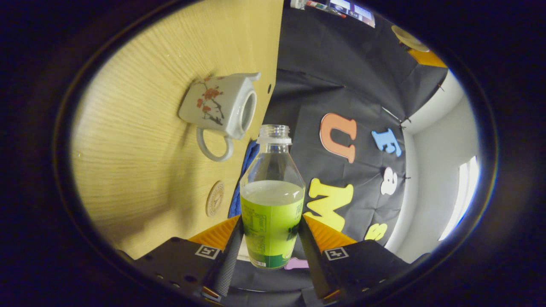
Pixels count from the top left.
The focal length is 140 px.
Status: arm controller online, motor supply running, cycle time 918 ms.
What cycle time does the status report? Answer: The reported cycle time is 918 ms.
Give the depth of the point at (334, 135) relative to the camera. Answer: About 31.5 in.
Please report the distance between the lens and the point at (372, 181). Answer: About 31.0 in.
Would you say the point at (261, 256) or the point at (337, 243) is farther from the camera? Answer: The point at (261, 256).
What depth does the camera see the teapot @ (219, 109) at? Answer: About 3.6 in.
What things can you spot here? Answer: I can see a bottle, a white pitcher with a floral design, colorful letters, a wooden surface, dark cloth and a gripper.
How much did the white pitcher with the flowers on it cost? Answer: The photo doesn't show what the pitcher cost, so I can't tell.
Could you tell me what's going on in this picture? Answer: A gripper with black and orange fingers is around a clear bottle with a green label, beside a wooden surface with a white floral pitcher and a dark backdrop with colorful letters.
